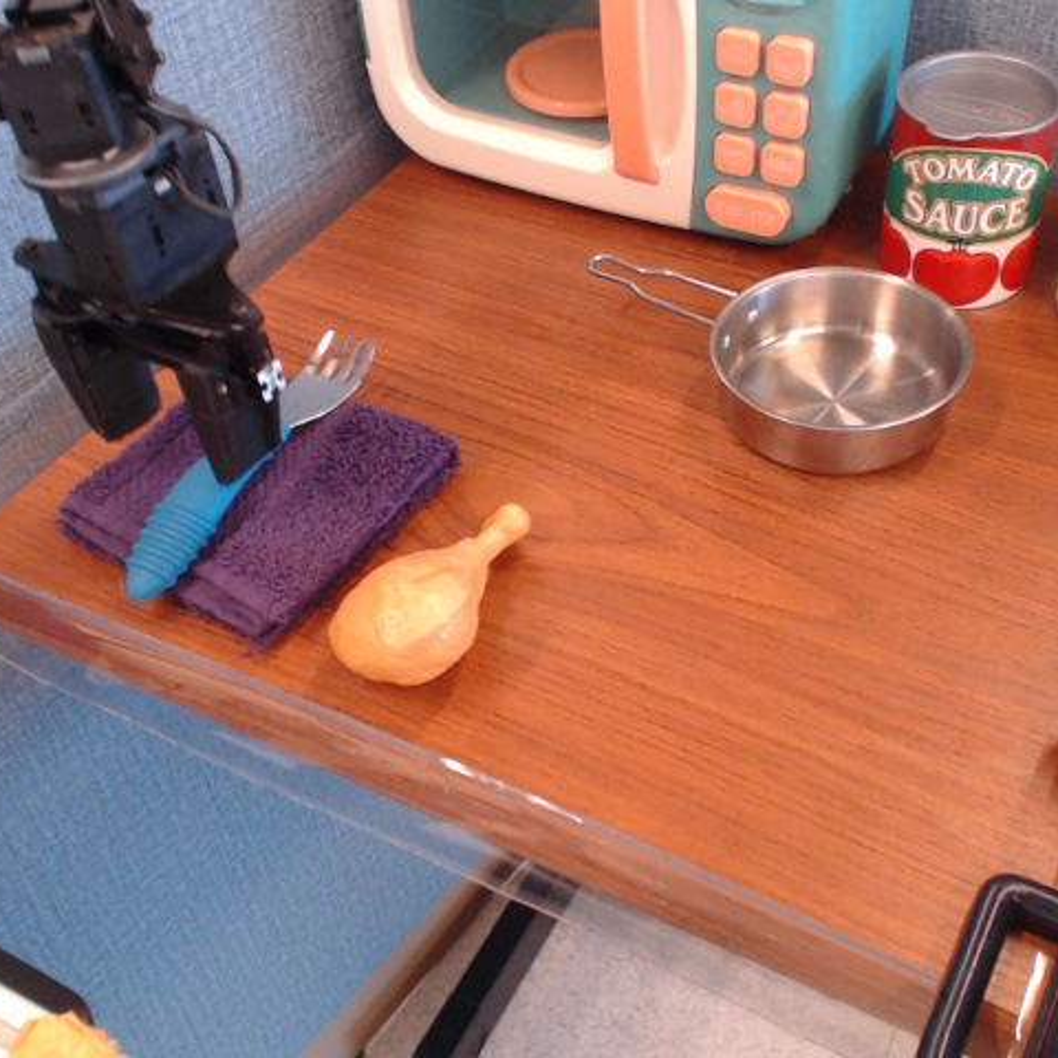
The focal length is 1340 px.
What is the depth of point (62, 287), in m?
0.444
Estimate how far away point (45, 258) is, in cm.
43.7
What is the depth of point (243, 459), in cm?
44.8
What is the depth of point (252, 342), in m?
0.412
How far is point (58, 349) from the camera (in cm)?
44.4
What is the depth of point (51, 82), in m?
0.370
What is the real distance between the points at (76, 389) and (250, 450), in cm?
6.5
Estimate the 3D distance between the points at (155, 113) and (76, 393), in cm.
10.3
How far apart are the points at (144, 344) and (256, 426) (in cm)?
4.3
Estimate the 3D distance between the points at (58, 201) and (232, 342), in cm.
6.3
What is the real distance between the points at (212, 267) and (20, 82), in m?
0.078
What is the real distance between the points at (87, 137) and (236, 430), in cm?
10.2
